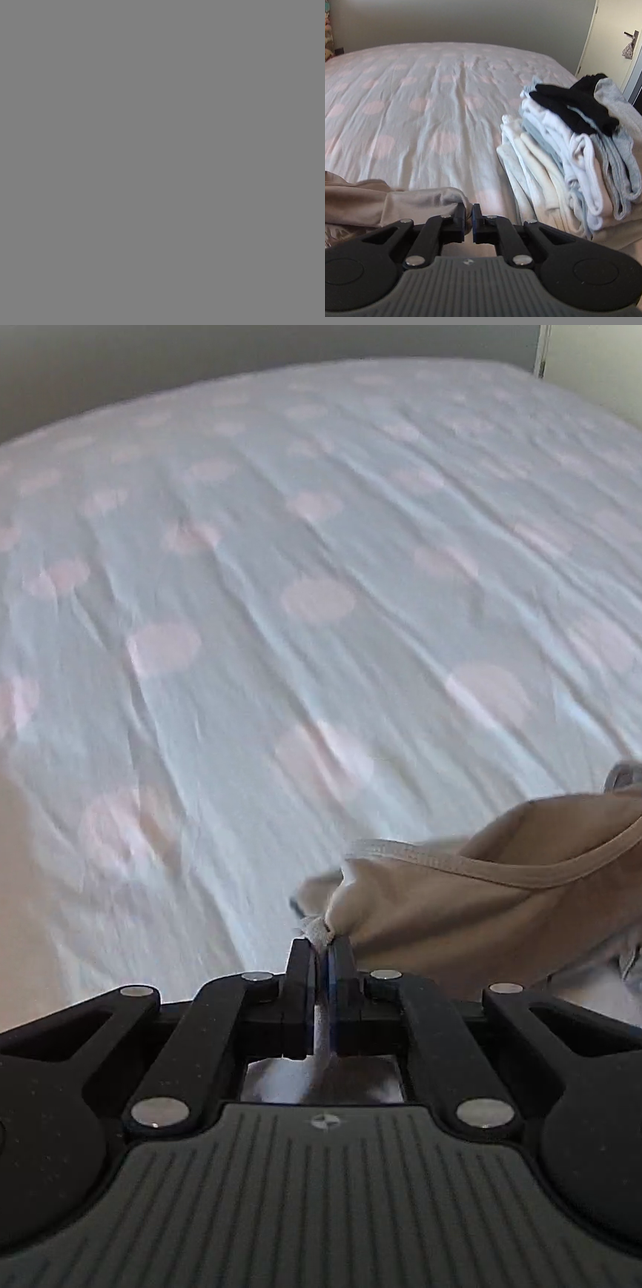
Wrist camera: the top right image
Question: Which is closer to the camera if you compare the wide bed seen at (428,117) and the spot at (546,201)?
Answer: spot at (546,201)

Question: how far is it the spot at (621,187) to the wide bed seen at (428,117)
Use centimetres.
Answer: 43.0

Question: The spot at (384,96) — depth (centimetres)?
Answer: 49.1

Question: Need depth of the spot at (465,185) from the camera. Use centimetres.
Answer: 32.3

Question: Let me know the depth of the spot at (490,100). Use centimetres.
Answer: 53.1

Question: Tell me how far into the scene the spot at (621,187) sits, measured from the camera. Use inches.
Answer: 5.2

